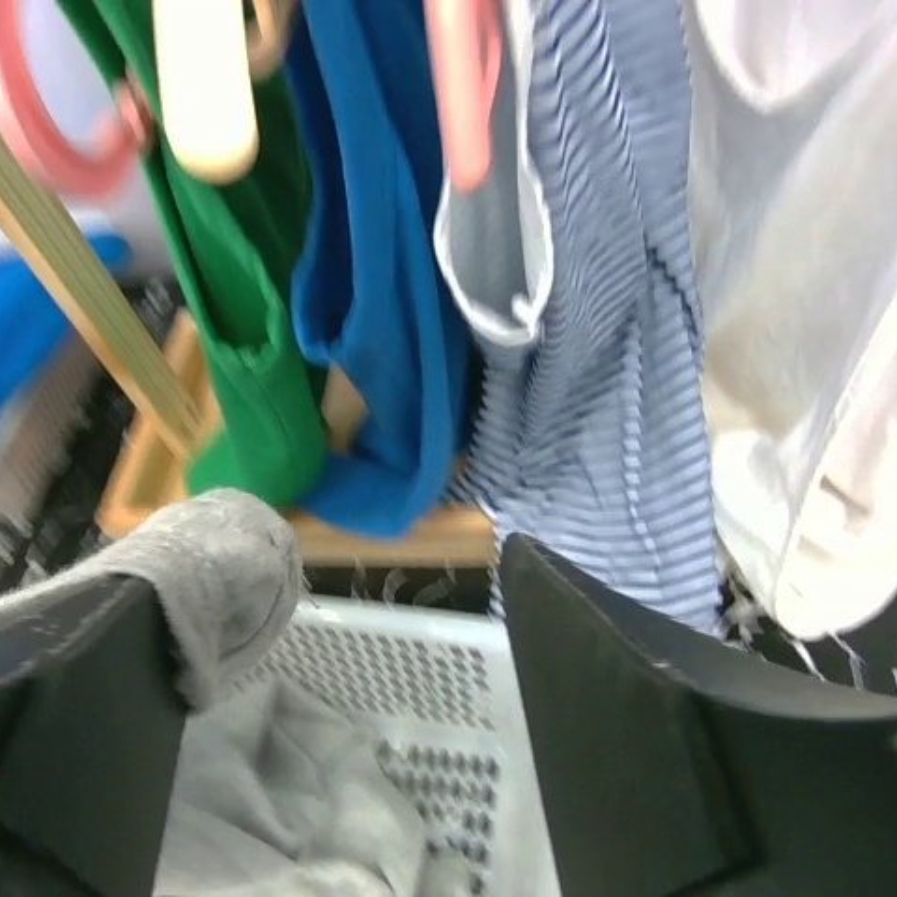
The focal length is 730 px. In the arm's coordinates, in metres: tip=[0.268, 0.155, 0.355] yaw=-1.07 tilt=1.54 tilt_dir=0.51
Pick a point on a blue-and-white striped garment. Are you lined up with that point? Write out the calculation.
Blue-and-white striped garment: at (604, 477)
Going straight down, the gripper lands at: (515, 853)
Gap right in the image ≈ 0.086 m
Gap up in the image ≈ 0.183 m
Image right, in the arm's axes = (cos(yaw), sin(yaw)) = (cos(-1.07), sin(-1.07)) = (0.480, -0.877)
Image up, in the arm's axes = (-sin(yaw), cos(yaw)) = (0.877, 0.480)
Move = gap right × image right + gap up × image up = 0.086 × (0.480, -0.877) + 0.183 × (0.877, 0.480) = (0.202, 0.012) m
Target = tip + move = (0.268, 0.155) + (0.202, 0.012) = (0.470, 0.167) m
Length of the move = √(0.202² + 0.012²) = 0.202 m
Lined up (within 0.02 m)? 0.202 ≥ 0.02, so no
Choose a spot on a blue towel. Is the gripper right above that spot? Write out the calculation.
Blue towel: at (372, 309)
Going straight down, the gripper lands at: (515, 853)
Gap right in the image ≈ -0.008 m
Gap up in the image ≈ 0.150 m
Image right, in the arm's axes = (cos(yaw), sin(yaw)) = (cos(-1.07), sin(-1.07)) = (0.480, -0.877)
Image up, in the arm's axes = (-sin(yaw), cos(yaw)) = (0.877, 0.480)
Move = gap right × image right + gap up × image up = -0.008 × (0.480, -0.877) + 0.150 × (0.877, 0.480) = (0.128, 0.079) m
Target = tip + move = (0.268, 0.155) + (0.128, 0.079) = (0.396, 0.234) m
Length of the move = √(0.128² + 0.079²) = 0.150 m
Lined up (within 0.02 m)? 0.150 ≥ 0.02, so no
